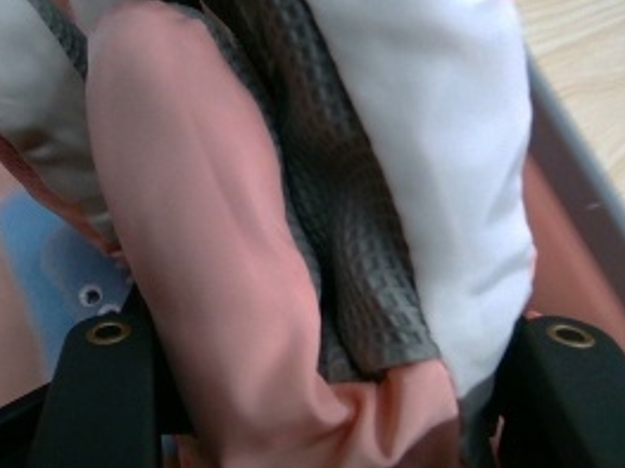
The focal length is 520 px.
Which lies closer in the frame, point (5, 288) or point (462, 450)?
point (462, 450)

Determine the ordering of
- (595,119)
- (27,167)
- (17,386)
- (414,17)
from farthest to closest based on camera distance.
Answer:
(595,119)
(17,386)
(27,167)
(414,17)

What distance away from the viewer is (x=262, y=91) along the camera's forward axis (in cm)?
7.3

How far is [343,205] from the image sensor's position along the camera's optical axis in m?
0.072

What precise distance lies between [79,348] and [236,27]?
2.00 inches

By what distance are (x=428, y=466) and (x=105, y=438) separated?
4.2 centimetres

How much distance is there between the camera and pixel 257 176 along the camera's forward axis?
66 mm

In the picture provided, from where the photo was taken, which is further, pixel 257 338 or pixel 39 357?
pixel 39 357

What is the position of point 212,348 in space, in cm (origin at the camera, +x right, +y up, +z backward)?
(-1.3, -1.5, -6.6)

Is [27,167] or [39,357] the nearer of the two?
[27,167]

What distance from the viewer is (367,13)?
61 mm

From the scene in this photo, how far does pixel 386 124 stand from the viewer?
6.5 centimetres

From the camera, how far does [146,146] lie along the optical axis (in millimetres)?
64

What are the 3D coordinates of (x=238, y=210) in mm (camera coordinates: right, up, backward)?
(-9, 3, -65)

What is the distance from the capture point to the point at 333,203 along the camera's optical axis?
74mm

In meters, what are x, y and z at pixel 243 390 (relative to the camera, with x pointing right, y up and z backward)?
(-0.009, -0.020, -0.066)

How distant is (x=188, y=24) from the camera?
6.6 centimetres

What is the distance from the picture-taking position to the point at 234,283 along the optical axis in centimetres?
6.5

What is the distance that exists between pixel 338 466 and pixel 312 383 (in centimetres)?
1.1

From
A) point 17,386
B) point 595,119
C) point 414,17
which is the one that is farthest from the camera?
point 595,119

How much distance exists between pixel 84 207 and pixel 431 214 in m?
0.058
